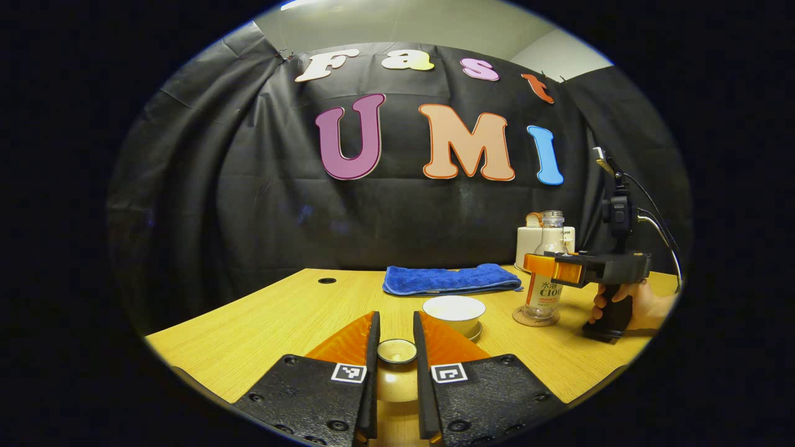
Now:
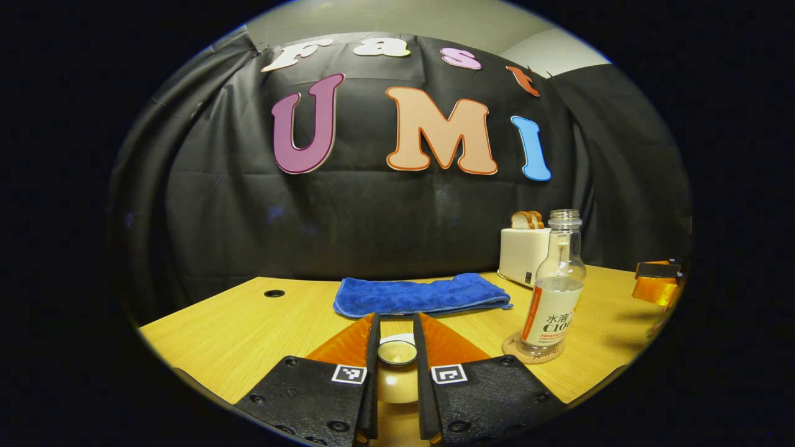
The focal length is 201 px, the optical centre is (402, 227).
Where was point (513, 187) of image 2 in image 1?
[529, 191]
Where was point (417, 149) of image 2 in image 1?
[448, 161]
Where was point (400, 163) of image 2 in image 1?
[434, 172]
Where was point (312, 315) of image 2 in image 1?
[365, 297]
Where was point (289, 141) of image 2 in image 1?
[337, 151]
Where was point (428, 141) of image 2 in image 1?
[456, 153]
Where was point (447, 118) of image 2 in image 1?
[471, 131]
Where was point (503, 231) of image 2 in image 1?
[519, 229]
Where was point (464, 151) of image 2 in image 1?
[486, 160]
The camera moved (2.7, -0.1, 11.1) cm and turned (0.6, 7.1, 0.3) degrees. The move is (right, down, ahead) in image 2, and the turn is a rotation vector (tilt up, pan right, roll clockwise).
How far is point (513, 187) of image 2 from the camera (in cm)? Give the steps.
In image 1: (529, 191)
Lens distortion: too large to triangulate
Estimated depth ≈ 54.8 cm
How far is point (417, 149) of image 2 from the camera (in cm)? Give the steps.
In image 1: (448, 161)
Lens distortion: too large to triangulate
Estimated depth ≈ 47.9 cm
